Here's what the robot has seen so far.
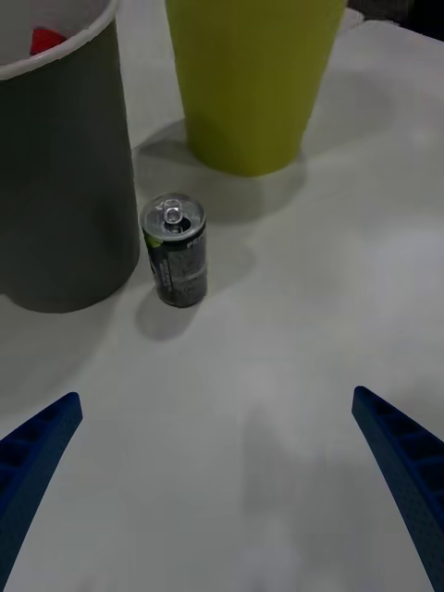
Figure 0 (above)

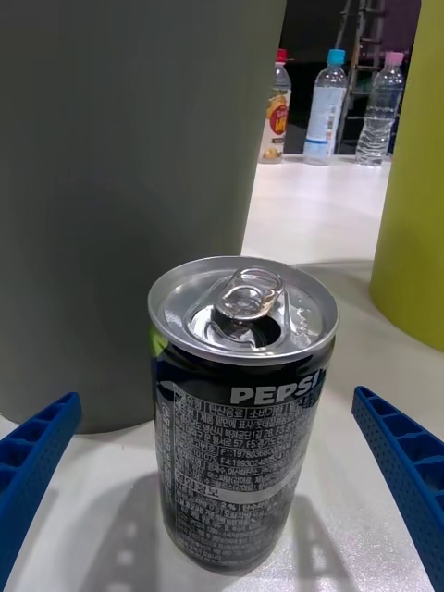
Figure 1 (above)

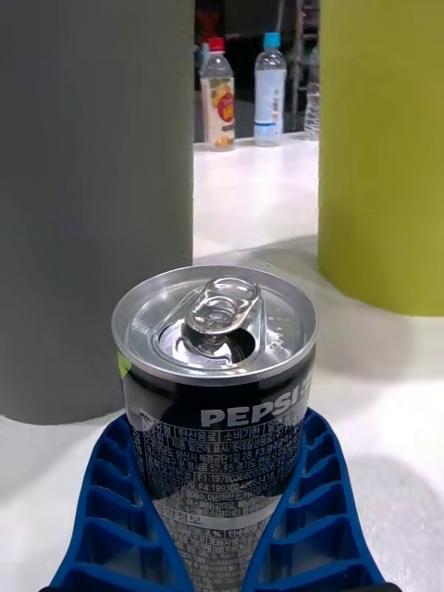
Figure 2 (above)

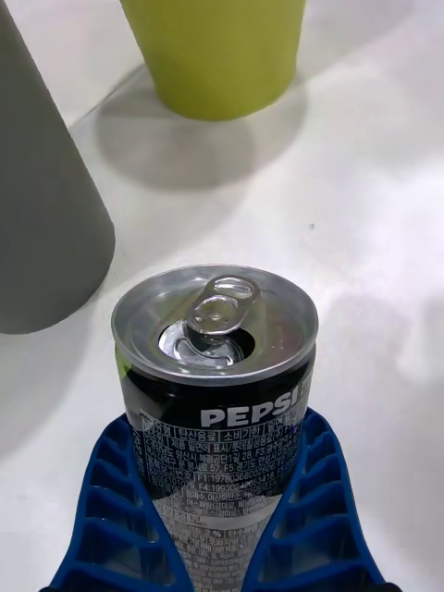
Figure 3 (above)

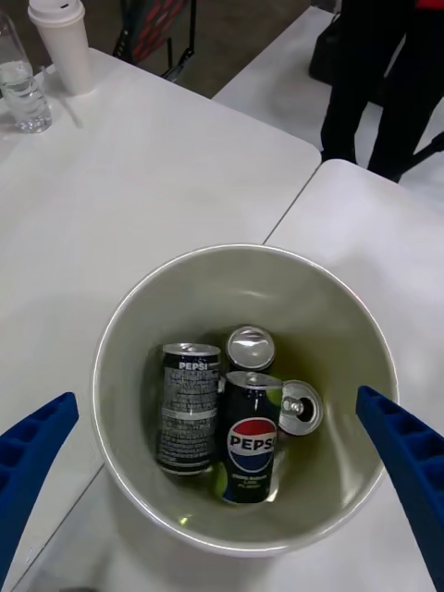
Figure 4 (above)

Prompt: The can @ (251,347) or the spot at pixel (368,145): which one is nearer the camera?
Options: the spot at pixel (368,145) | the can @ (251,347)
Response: the can @ (251,347)

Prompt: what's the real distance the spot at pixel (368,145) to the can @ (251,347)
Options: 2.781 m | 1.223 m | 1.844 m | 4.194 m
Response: 1.844 m

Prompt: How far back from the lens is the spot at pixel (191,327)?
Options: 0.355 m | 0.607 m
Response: 0.355 m

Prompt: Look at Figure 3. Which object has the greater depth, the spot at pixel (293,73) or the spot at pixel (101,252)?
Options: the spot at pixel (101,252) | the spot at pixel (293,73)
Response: the spot at pixel (293,73)

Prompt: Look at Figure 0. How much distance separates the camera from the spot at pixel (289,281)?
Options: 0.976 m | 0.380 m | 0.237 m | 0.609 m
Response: 0.380 m

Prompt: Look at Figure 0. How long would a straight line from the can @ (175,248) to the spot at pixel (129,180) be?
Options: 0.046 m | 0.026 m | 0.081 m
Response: 0.081 m

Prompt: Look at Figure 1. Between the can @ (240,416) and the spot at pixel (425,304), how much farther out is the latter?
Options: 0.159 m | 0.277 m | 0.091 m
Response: 0.159 m

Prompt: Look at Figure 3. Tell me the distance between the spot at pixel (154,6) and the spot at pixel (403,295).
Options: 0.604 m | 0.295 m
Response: 0.295 m

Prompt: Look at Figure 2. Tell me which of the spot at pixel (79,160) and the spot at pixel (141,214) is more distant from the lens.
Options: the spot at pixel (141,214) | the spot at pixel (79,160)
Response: the spot at pixel (141,214)

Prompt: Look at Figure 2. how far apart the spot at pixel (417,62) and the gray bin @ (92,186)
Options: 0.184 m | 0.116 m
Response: 0.184 m

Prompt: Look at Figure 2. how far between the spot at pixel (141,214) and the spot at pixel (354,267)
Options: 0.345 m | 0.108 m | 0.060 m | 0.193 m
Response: 0.193 m

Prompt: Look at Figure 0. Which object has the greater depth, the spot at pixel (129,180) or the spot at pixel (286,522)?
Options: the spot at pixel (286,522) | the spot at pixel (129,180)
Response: the spot at pixel (129,180)

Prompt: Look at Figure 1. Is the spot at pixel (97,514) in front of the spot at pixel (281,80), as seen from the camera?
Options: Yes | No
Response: Yes

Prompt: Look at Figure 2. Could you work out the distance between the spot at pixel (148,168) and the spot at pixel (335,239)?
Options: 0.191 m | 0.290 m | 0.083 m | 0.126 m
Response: 0.191 m

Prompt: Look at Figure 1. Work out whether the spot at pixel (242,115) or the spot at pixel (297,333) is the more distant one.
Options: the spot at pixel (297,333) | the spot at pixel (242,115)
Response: the spot at pixel (242,115)

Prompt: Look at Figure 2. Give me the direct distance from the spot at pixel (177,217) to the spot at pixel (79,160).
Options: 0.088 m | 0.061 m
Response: 0.061 m

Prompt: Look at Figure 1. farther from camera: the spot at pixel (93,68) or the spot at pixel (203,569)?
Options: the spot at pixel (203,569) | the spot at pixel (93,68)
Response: the spot at pixel (203,569)

